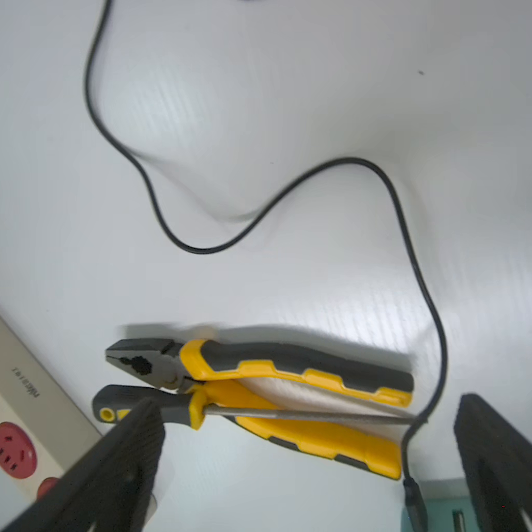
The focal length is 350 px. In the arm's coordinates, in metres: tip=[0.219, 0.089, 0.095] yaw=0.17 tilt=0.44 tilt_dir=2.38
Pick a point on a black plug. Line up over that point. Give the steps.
Black plug: at (412, 494)
Where the gripper would land: (356, 303)
Offset right in the picture ≈ 0.031 m
Offset up in the picture ≈ -0.095 m
Picture right, in the arm's axes = (cos(yaw), sin(yaw)) = (cos(0.17), sin(0.17)) = (0.986, 0.169)
Picture up, in the arm's axes = (-sin(yaw), cos(yaw)) = (-0.169, 0.986)
Move = offset right × picture right + offset up × picture up = 0.031 × (0.986, 0.169) + (-0.095) × (-0.169, 0.986) = (0.047, -0.088) m
Goal = tip + move = (0.219, 0.089) + (0.047, -0.088) = (0.266, 0.001) m
Length of the move = √(0.047² + (-0.088)²) = 0.100 m
Lined up to begin with (within 0.02 m)? 0.100 ≥ 0.02, so no
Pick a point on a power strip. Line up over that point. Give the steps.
Power strip: at (2, 395)
Where the gripper would land: (356, 303)
Offset right in the picture ≈ -0.223 m
Offset up in the picture ≈ -0.070 m
Picture right, in the arm's axes = (cos(yaw), sin(yaw)) = (cos(0.17), sin(0.17)) = (0.986, 0.169)
Picture up, in the arm's axes = (-sin(yaw), cos(yaw)) = (-0.169, 0.986)
Move = offset right × picture right + offset up × picture up = -0.223 × (0.986, 0.169) + (-0.070) × (-0.169, 0.986) = (-0.208, -0.107) m
Goal = tip + move = (0.219, 0.089) + (-0.208, -0.107) = (0.011, -0.018) m
Length of the move = √((-0.208)² + (-0.107)²) = 0.234 m
Lined up to begin with (within 0.02 m)? 0.234 ≥ 0.02, so no
